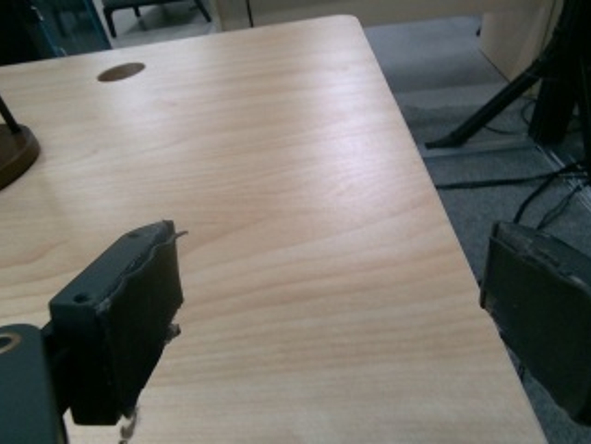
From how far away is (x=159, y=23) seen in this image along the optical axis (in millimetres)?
3236

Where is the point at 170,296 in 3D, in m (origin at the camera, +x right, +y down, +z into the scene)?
(-0.028, 0.017, 0.092)

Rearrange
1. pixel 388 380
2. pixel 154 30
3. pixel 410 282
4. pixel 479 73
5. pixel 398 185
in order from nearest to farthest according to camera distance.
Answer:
1. pixel 388 380
2. pixel 410 282
3. pixel 398 185
4. pixel 479 73
5. pixel 154 30

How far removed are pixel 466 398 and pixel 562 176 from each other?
1.25 metres

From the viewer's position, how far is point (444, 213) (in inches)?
7.52

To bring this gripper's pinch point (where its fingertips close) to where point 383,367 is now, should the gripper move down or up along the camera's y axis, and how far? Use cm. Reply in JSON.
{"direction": "down", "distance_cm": 4.4}

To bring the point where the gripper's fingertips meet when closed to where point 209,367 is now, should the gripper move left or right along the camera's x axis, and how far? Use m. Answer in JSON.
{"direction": "left", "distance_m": 0.041}

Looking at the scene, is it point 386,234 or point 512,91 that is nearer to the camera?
point 386,234

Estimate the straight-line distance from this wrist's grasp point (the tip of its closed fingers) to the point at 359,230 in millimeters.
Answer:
80

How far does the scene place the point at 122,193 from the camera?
0.794ft

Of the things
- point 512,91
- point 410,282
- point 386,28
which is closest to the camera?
point 410,282

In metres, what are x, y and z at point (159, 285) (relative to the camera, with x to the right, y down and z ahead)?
(-0.029, 0.014, 0.085)

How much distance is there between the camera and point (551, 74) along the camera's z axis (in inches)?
45.69

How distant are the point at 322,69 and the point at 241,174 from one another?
0.518ft

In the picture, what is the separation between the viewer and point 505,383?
12.8cm

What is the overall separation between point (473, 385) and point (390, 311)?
3.8cm

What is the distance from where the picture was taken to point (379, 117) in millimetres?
270

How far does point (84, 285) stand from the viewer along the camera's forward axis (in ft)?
0.23

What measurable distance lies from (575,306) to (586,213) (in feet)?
3.90

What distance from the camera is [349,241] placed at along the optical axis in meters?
0.18

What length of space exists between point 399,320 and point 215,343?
0.232 ft

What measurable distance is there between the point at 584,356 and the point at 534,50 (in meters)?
1.81

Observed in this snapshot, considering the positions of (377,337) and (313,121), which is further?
(313,121)

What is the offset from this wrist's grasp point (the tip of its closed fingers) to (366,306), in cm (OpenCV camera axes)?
(1.8, 2.7, 4.5)

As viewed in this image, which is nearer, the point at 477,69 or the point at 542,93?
the point at 542,93

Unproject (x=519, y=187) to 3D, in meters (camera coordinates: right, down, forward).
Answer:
(0.646, -0.098, 1.147)

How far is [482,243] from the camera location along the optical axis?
1.01 m
